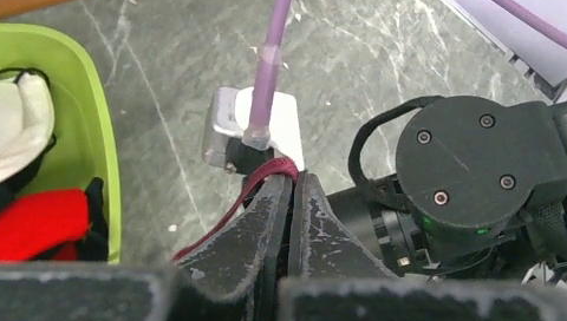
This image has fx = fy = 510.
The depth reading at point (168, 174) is 519 millimeters.
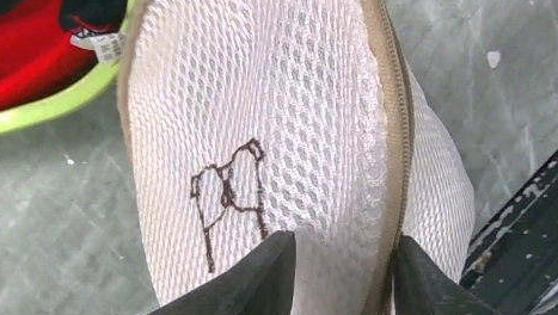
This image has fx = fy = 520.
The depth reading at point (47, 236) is 316 millimeters.
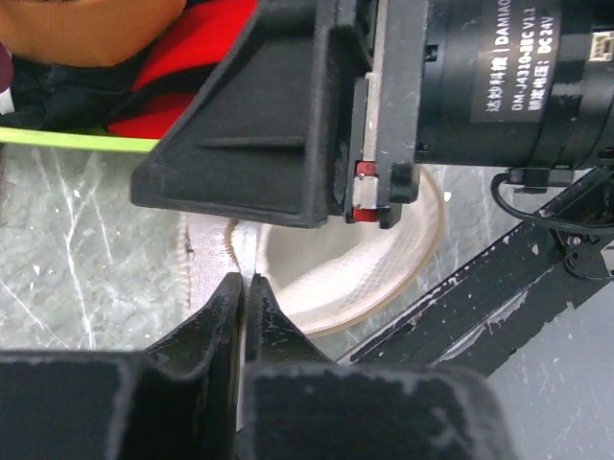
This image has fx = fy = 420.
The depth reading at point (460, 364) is 443 millimeters.
